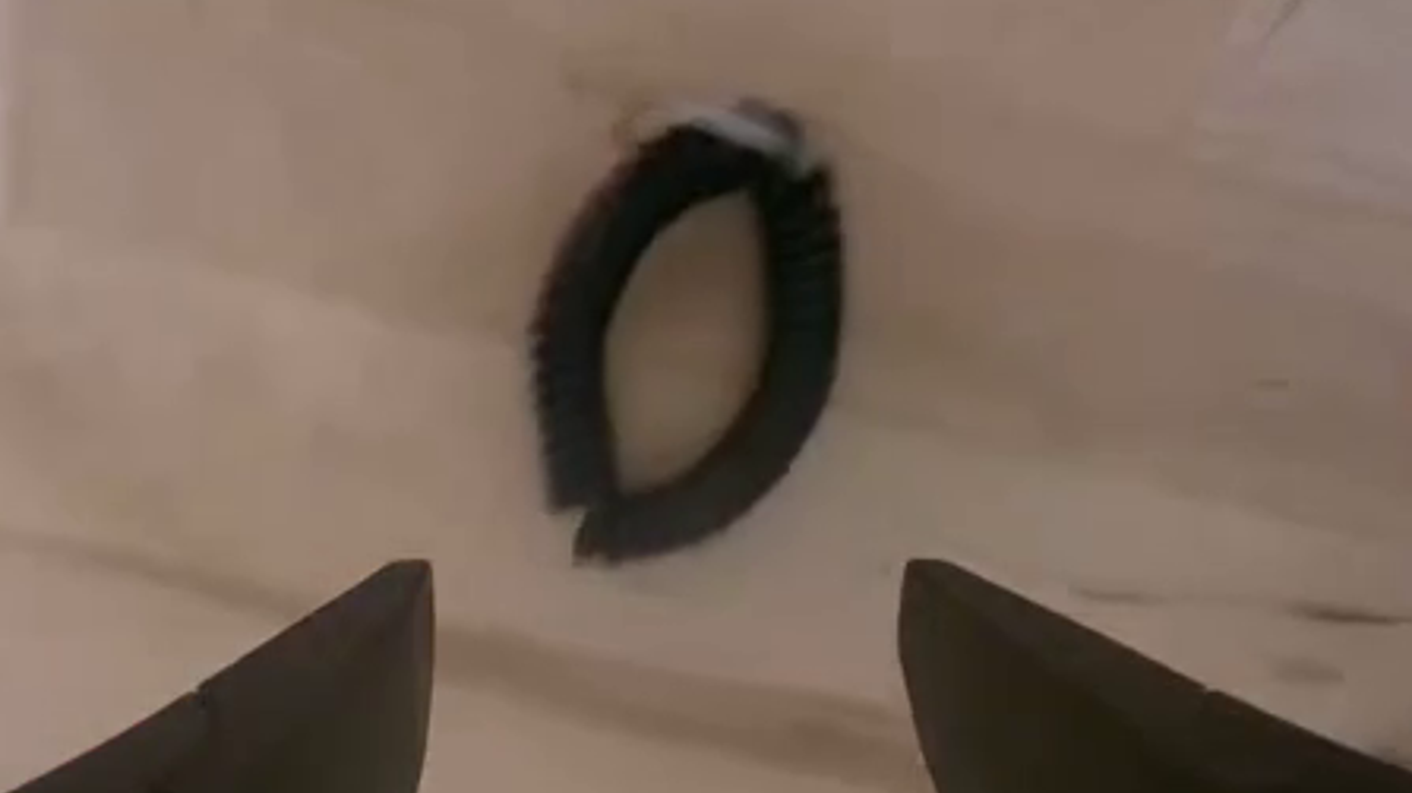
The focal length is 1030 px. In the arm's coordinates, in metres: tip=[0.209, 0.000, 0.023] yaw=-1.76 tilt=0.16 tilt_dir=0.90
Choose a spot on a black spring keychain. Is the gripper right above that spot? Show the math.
Black spring keychain: at (687, 339)
Where the gripper would land: (695, 454)
Error right in the picture ≈ -0.002 m
Error up in the picture ≈ 0.018 m
Picture right, in the arm's axes = (cos(yaw), sin(yaw)) = (cos(-1.76), sin(-1.76)) = (-0.188, -0.982)
Picture up, in the arm's axes = (-sin(yaw), cos(yaw)) = (0.982, -0.188)
Move = error right × picture right + error up × picture up = -0.002 × (-0.188, -0.982) + 0.018 × (0.982, -0.188) = (0.018, -0.001) m
Target = tip + move = (0.209, 0.000) + (0.018, -0.001) = (0.227, -0.001) m
Length of the move = √(0.018² + (-0.001)²) = 0.018 m
Lined up (within 0.02 m)? 0.018 < 0.02, so yes
